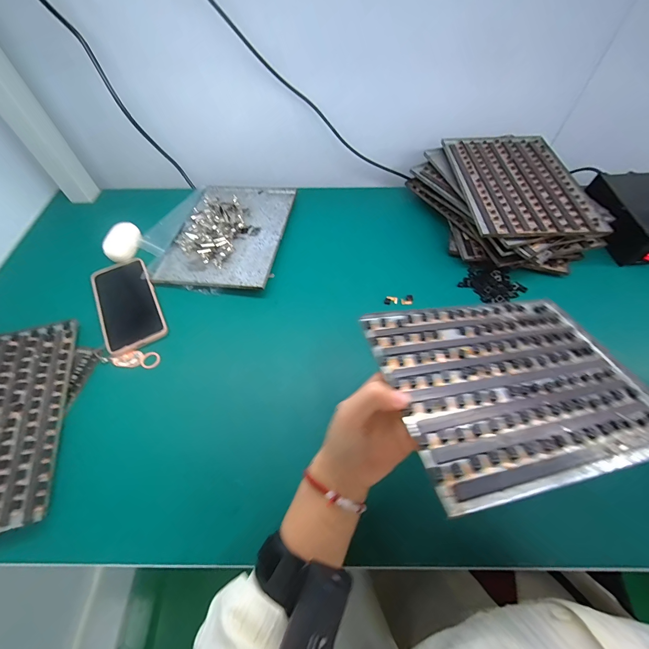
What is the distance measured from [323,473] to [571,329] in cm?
30.9

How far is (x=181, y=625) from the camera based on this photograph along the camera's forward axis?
0.942 meters

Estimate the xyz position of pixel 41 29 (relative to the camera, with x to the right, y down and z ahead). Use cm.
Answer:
(-46.4, -48.3, 51.7)

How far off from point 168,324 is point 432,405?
0.371 m

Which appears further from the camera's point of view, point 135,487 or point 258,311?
point 258,311

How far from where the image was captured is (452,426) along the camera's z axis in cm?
24.2

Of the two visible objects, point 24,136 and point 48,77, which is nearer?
point 24,136

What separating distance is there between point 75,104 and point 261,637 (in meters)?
0.857

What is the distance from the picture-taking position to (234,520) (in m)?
0.341

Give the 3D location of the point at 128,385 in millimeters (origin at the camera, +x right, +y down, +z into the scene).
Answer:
(-250, 78, 402)

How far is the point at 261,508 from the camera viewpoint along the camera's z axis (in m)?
0.350

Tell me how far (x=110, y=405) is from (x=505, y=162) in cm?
69.7

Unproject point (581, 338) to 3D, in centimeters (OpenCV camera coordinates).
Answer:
(27.8, 1.5, 34.2)

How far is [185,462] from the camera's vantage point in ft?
1.231

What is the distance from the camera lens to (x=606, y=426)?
0.853 ft

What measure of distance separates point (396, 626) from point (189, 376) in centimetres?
37.1

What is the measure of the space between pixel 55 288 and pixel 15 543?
1.294 feet

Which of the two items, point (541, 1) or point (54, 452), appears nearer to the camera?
point (54, 452)

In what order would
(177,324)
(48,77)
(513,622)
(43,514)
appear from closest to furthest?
(513,622) < (43,514) < (177,324) < (48,77)

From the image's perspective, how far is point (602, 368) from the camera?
0.309 m

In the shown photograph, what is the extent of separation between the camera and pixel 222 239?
51.1cm

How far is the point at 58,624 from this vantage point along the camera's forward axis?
28.52 inches

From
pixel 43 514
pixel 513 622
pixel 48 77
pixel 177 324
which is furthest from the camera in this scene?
pixel 48 77
